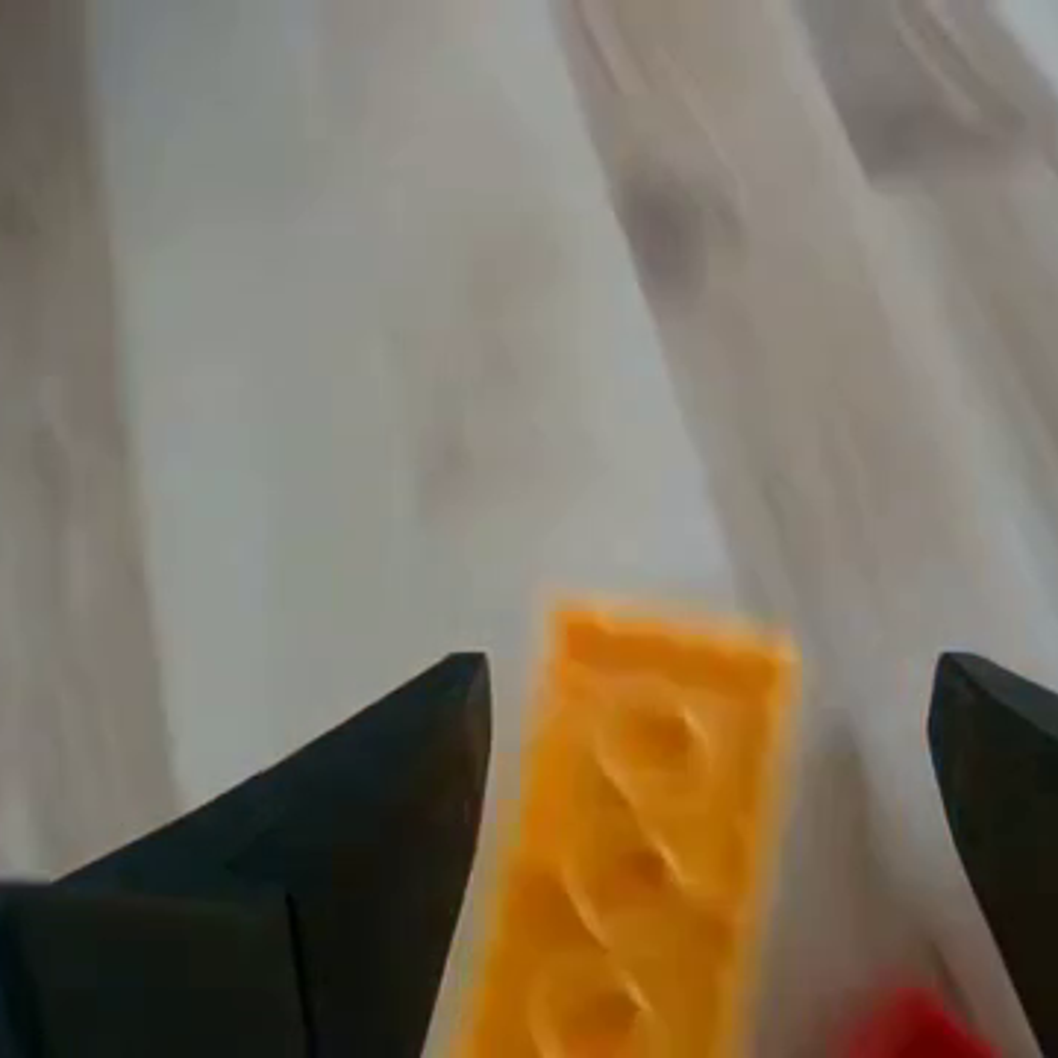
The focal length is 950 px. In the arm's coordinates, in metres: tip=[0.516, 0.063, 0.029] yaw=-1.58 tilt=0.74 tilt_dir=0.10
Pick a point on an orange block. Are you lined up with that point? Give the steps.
Orange block: at (630, 853)
Spot straight below the gripper: (715, 694)
Gap right in the image ≈ -0.010 m
Gap up in the image ≈ -0.017 m
Image right, in the arm's axes = (cos(yaw), sin(yaw)) = (cos(-1.58), sin(-1.58)) = (-0.009, -1.000)
Image up, in the arm's axes = (-sin(yaw), cos(yaw)) = (1.000, -0.009)
Move = gap right × image right + gap up × image up = -0.010 × (-0.009, -1.000) + (-0.017) × (1.000, -0.009) = (-0.017, 0.010) m
Goal = tip + move = (0.516, 0.063) + (-0.017, 0.010) = (0.499, 0.073) m
Distance to move = √((-0.017)² + 0.010²) = 0.01972 m
Lined up (within 0.02 m)? 0.01972 < 0.02, so yes
